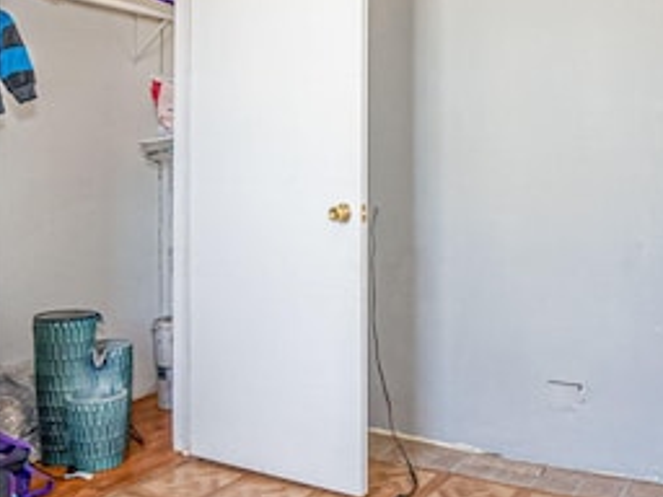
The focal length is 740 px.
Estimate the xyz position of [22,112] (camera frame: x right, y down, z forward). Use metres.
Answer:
(-1.19, -0.56, 3.24)

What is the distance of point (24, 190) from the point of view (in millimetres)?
3272

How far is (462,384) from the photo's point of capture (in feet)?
9.31

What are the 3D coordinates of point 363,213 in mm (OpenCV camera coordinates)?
(119, -117, 2390)

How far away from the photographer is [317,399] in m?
2.56

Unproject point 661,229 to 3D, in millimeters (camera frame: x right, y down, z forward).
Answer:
(1105, -59, 2304)

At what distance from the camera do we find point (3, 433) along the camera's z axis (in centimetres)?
284

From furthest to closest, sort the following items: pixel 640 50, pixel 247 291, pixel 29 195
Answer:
pixel 29 195 → pixel 247 291 → pixel 640 50

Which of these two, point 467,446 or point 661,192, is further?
point 467,446

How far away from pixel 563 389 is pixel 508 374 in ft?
0.70

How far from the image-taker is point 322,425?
8.39ft

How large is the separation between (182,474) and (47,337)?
681 millimetres

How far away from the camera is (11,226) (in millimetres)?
3247

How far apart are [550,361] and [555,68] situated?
1.05 m

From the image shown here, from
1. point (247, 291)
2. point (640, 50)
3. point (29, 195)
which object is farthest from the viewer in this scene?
point (29, 195)

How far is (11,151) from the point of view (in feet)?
10.5

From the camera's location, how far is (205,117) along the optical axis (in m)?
2.79

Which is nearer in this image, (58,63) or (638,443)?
(638,443)

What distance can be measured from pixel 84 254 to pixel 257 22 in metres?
1.43

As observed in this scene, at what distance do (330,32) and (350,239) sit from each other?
2.21 feet

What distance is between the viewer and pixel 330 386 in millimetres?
2516

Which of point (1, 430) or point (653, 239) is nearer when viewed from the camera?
point (653, 239)

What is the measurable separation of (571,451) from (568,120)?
3.88 ft
